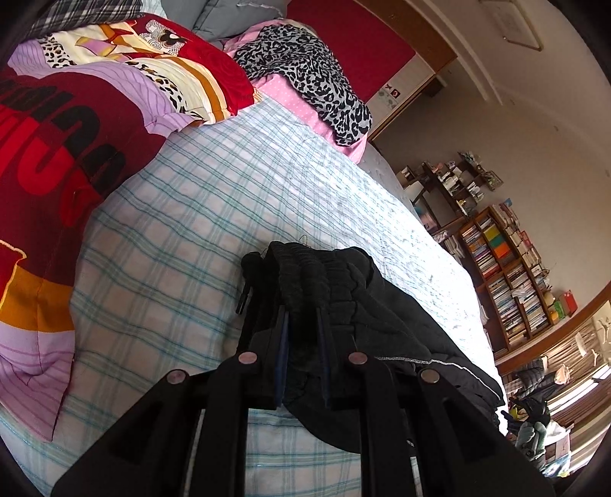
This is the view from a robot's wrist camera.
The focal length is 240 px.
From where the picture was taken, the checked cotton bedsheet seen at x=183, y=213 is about 20.2 cm away.
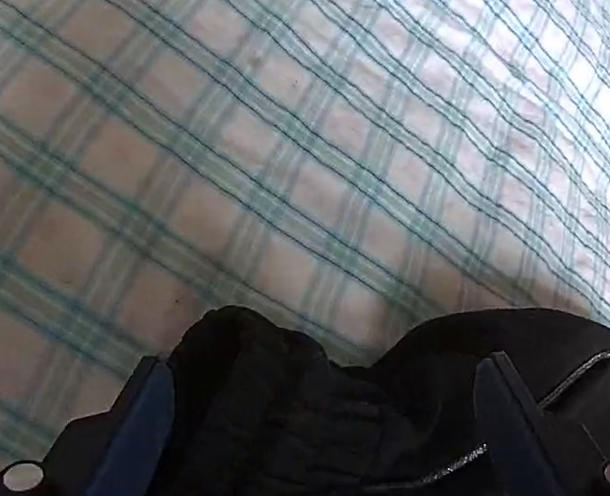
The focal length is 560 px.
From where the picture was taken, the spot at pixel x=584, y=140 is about 32.3 cm away.
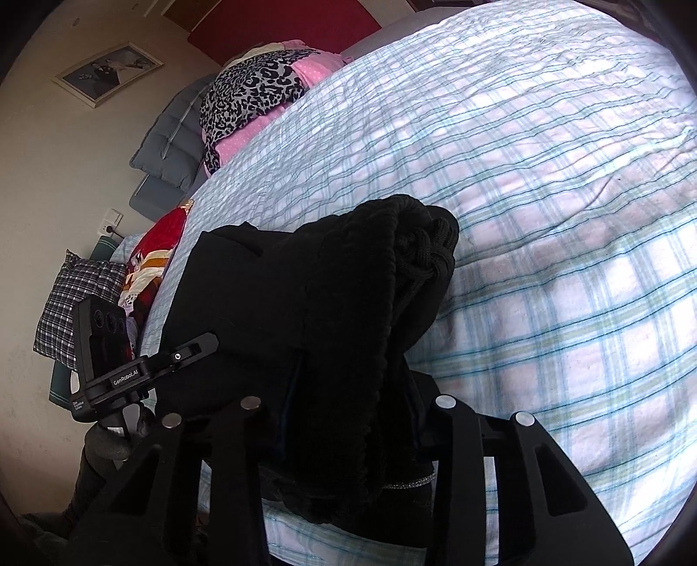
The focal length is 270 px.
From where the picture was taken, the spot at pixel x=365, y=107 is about 37.0 cm away.
